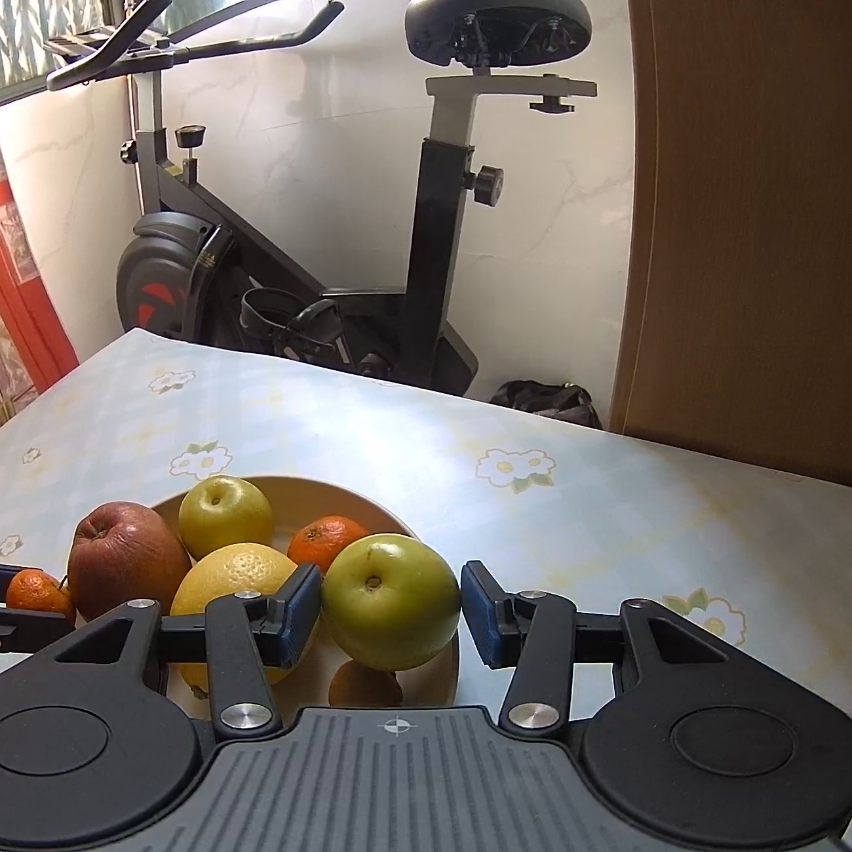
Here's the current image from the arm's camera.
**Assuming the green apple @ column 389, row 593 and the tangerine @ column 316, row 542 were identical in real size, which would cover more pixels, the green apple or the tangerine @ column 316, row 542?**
The green apple.

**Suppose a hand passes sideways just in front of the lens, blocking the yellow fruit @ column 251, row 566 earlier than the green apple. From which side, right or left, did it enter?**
Left.

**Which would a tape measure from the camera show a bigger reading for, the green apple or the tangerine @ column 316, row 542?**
The tangerine.

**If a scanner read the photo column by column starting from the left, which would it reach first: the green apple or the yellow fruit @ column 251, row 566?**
The yellow fruit.

